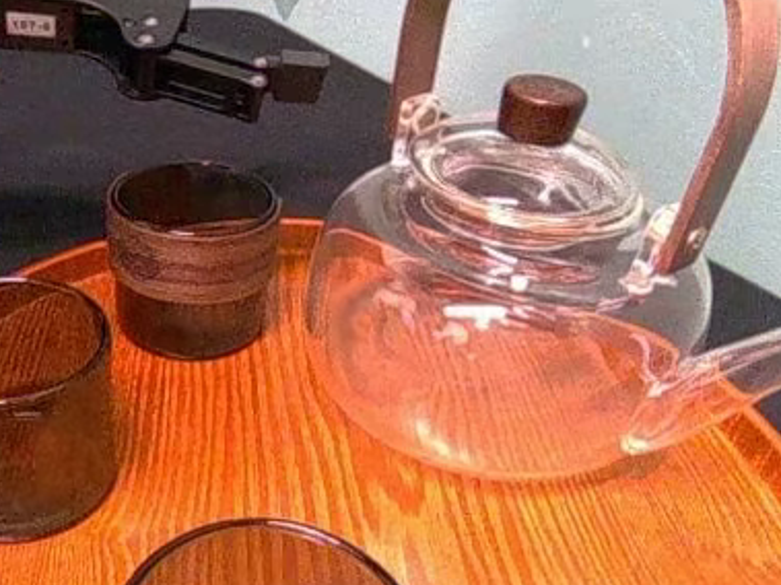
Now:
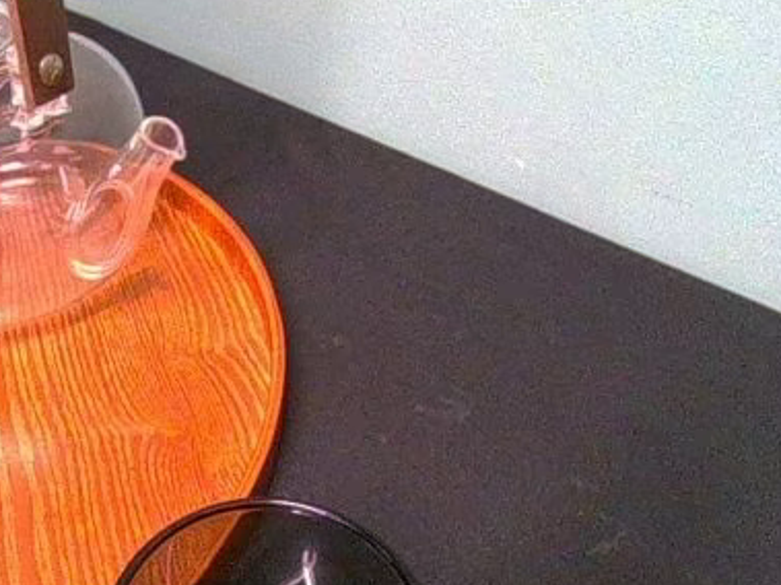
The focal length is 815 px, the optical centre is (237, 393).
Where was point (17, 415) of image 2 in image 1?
[541, 582]
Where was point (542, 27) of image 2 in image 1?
out of view
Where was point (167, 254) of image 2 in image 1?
hidden
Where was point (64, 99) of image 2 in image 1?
[678, 270]
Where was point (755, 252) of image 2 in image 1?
out of view
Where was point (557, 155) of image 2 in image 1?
out of view
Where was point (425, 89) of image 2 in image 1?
out of view
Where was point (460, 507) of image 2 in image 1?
out of view
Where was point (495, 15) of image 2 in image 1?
out of view
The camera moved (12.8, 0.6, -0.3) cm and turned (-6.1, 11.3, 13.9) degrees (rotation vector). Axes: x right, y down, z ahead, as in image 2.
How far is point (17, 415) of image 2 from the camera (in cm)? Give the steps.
Same point in image 1: (541, 582)
Lens distortion: small
Without the rotation = (541, 582) rotated by (6.1, -11.3, -13.9) degrees = (390, 431)
Disparity in x = 390 - 17 = 373 px
Pixels from centre = 390 - 237 = 153 px
Depth = (focal length * move right - pixels from centre * move ahead) / disparity = (815 * 12.8 - 153 * (-0.3)) / 373 = (10432 - (-45.9)) / 373 = 10477.9 / 373 = 28.1 cm
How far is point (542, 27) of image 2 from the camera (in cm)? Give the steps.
Same point in image 1: out of view, so can't triangulate
Estimated depth ~ 33.4 cm
